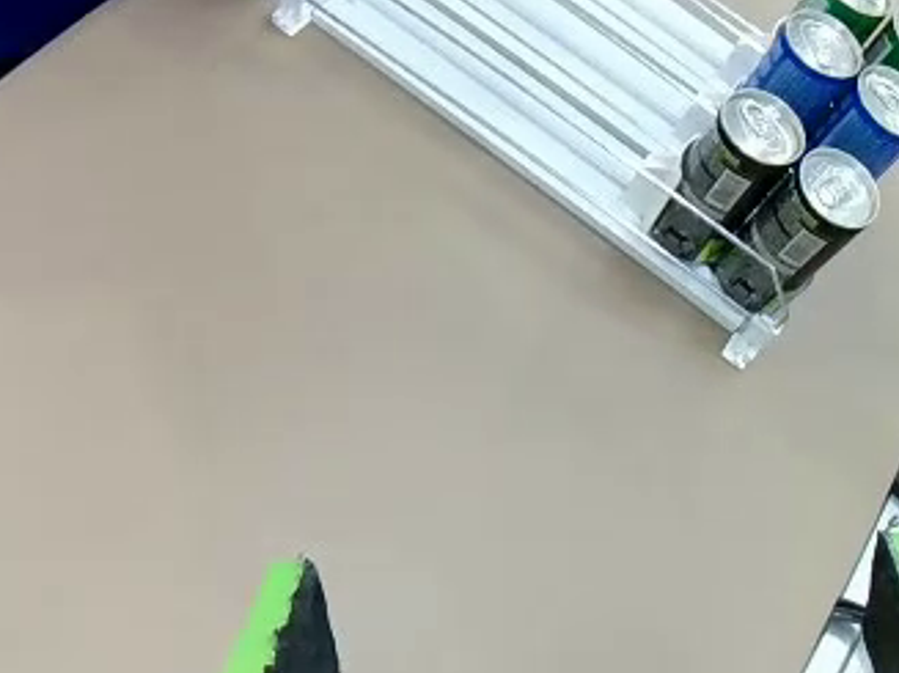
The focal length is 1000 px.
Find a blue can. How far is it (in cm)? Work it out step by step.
Position in the image: (809, 64)
Endpoints: (771, 42), (844, 91)
Size in pixels = sqrt((844 - 771)**2 + (91 - 42)**2) = 88 px
True size ~ 5.2 cm
Depth = focal length * true size / size in pixels = 1000 * 5.2 / 88 = 59.1 cm
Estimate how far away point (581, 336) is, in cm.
58.5
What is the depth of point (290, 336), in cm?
53.3
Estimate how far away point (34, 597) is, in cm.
43.3
